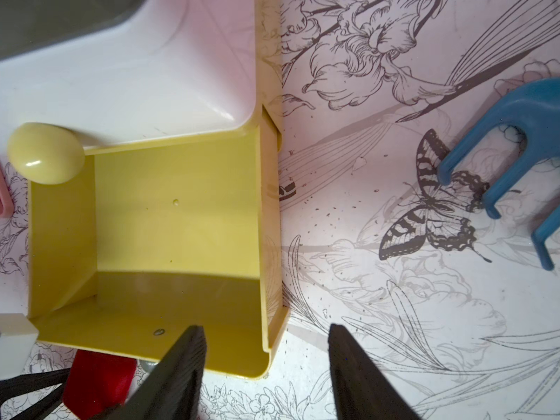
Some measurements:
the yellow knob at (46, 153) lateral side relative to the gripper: left
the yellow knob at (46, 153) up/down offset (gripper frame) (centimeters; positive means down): -6
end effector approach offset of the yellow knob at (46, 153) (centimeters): 5
